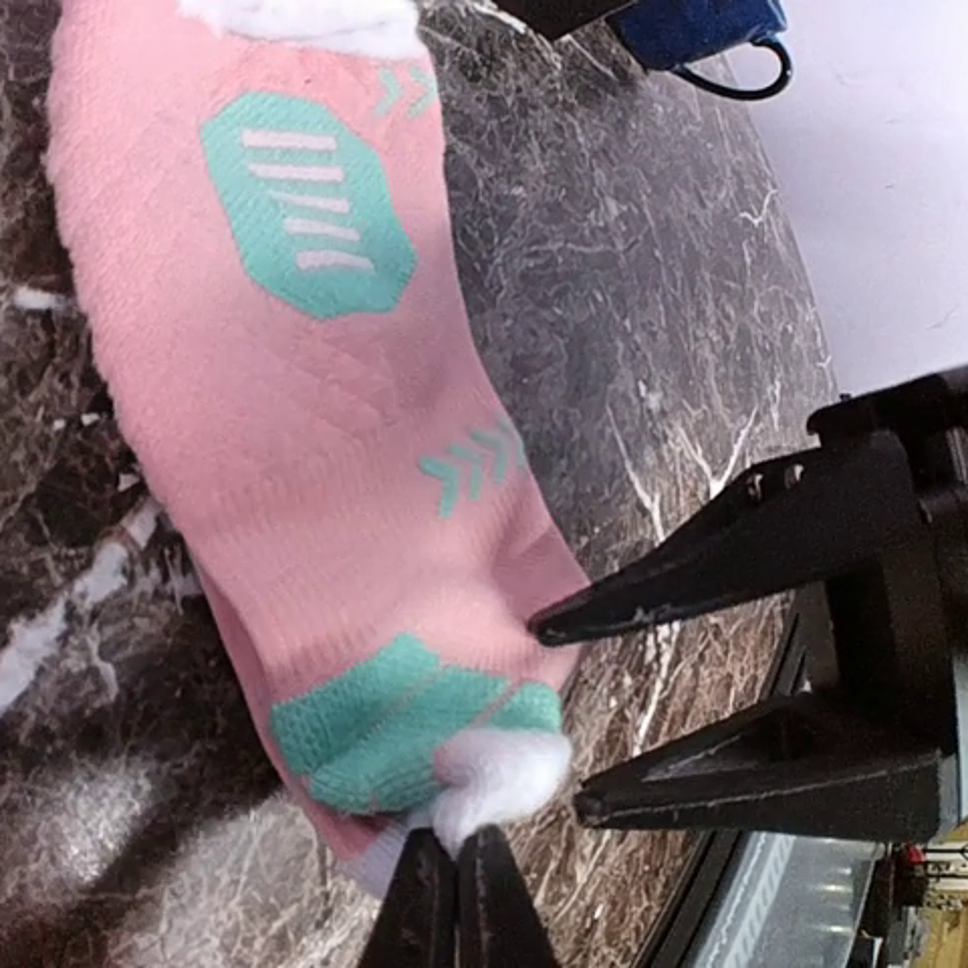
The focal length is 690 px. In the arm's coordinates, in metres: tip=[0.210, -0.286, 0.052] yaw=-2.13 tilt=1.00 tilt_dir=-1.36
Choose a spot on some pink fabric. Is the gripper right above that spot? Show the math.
Pink fabric: pixel (281, 428)
Where the gripper would land: (361, 822)
Offset right in the picture ≈ -0.010 m
Offset up in the picture ≈ 0.067 m
Picture right, in the arm's axes = (cos(yaw), sin(yaw)) = (cos(-2.13), sin(-2.13)) = (-0.531, -0.848)
Picture up, in the arm's axes = (-sin(yaw), cos(yaw)) = (0.848, -0.531)
Move = offset right × picture right + offset up × picture up = -0.010 × (-0.531, -0.848) + 0.067 × (0.848, -0.531) = (0.062, -0.027) m
Target = tip + move = (0.210, -0.286) + (0.062, -0.027) = (0.272, -0.313) m
Length of the move = √(0.062² + (-0.027)²) = 0.068 m
Lined up (within 0.02 m)? 0.068 ≥ 0.02, so no
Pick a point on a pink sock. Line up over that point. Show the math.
Pink sock: pixel (253, 210)
Where the gripper would land: (361, 822)
Offset right in the picture ≈ -0.021 m
Offset up in the picture ≈ 0.106 m
Picture right, in the arm's axes = (cos(yaw), sin(yaw)) = (cos(-2.13), sin(-2.13)) = (-0.531, -0.848)
Picture up, in the arm's axes = (-sin(yaw), cos(yaw)) = (0.848, -0.531)
Move = offset right × picture right + offset up × picture up = -0.021 × (-0.531, -0.848) + 0.106 × (0.848, -0.531) = (0.101, -0.038) m
Target = tip + move = (0.210, -0.286) + (0.101, -0.038) = (0.311, -0.324) m
Length of the move = √(0.101² + (-0.038)²) = 0.108 m
Already lined up (within 0.02 m)? 0.108 ≥ 0.02, so no
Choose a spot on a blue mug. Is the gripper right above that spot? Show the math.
Blue mug: pixel (670, 35)
Where the gripper would land: (361, 822)
Offset right in the picture ≈ 0.192 m
Offset up in the picture ≈ 0.327 m
Picture right, in the arm's axes = (cos(yaw), sin(yaw)) = (cos(-2.13), sin(-2.13)) = (-0.531, -0.848)
Picture up, in the arm's axes = (-sin(yaw), cos(yaw)) = (0.848, -0.531)
Move = offset right × picture right + offset up × picture up = 0.192 × (-0.531, -0.848) + 0.327 × (0.848, -0.531) = (0.175, -0.336) m
Target = tip + move = (0.210, -0.286) + (0.175, -0.336) = (0.385, -0.622) m
Length of the move = √(0.175² + (-0.336)²) = 0.379 m
Lined up (within 0.02 m)? 0.379 ≥ 0.02, so no
